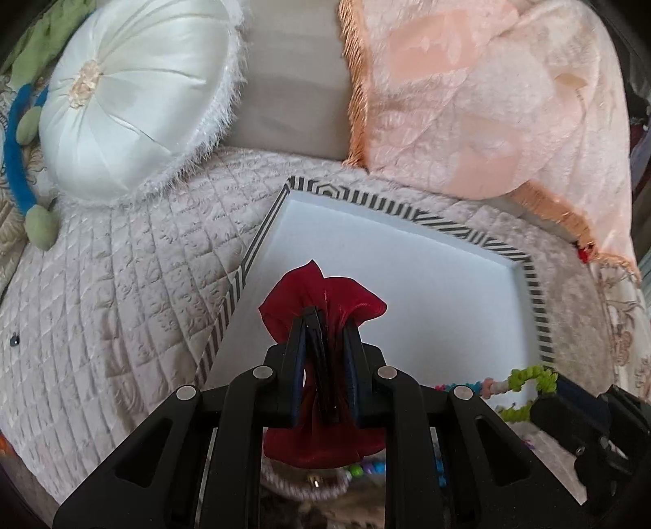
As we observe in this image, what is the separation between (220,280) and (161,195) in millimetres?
166

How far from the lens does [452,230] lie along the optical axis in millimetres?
265

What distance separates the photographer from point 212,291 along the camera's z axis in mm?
216

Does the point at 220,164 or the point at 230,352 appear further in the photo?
the point at 220,164

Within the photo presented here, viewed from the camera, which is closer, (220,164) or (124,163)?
(124,163)

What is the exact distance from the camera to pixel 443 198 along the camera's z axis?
1.163ft

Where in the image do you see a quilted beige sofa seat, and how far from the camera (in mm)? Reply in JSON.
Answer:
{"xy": [122, 285], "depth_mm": 199}

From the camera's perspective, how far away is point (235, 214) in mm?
273

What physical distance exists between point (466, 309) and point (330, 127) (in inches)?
12.42

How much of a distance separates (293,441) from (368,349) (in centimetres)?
5.3

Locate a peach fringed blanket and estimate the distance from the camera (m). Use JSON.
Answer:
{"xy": [488, 101], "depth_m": 0.242}

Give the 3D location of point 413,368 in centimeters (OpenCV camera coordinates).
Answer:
(7.9, 8.7, 19.5)

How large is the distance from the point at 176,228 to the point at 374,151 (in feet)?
0.94

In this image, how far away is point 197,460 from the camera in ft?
0.16

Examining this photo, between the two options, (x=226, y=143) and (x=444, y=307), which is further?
(x=226, y=143)

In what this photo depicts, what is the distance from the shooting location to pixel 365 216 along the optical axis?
28.2cm

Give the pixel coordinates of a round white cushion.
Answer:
[134, 93]

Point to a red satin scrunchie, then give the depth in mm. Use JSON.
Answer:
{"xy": [326, 295], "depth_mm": 127}

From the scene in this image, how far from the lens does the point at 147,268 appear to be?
0.21 m

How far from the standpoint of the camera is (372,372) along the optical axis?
0.263ft

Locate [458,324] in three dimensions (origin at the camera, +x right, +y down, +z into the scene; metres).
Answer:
(0.138, 0.059, 0.224)
